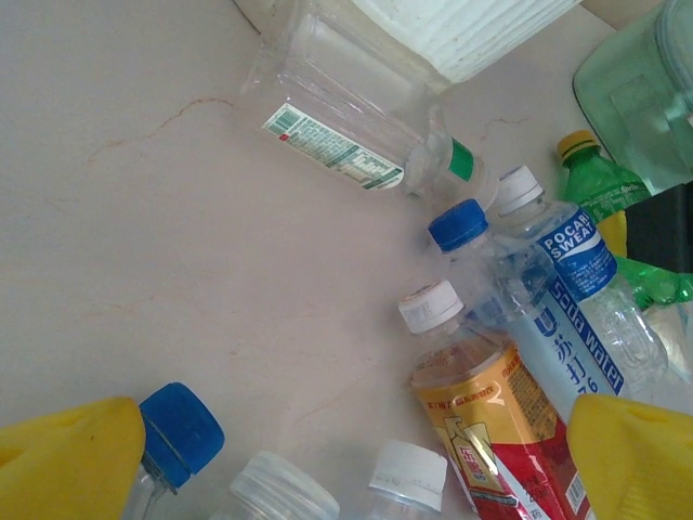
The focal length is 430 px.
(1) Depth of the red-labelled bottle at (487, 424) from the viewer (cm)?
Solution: 19.8
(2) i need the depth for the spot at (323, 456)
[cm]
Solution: 20.0
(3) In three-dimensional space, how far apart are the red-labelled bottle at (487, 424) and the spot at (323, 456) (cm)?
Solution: 7.9
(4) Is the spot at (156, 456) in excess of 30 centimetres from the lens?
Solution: no
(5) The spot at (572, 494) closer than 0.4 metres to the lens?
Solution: yes
